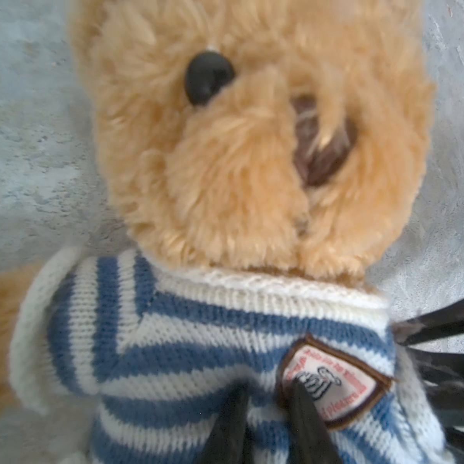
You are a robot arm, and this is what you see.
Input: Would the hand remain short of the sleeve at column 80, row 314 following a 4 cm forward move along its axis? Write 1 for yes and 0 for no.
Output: 0
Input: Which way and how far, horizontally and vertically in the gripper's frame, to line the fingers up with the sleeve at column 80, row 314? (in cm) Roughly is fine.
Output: Move the gripper 7 cm left and 2 cm up.
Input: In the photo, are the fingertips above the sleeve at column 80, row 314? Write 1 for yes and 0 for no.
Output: 0.
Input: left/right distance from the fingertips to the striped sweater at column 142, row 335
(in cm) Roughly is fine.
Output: Roughly 5 cm left.
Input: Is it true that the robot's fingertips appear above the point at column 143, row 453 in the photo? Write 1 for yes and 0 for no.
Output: 1.
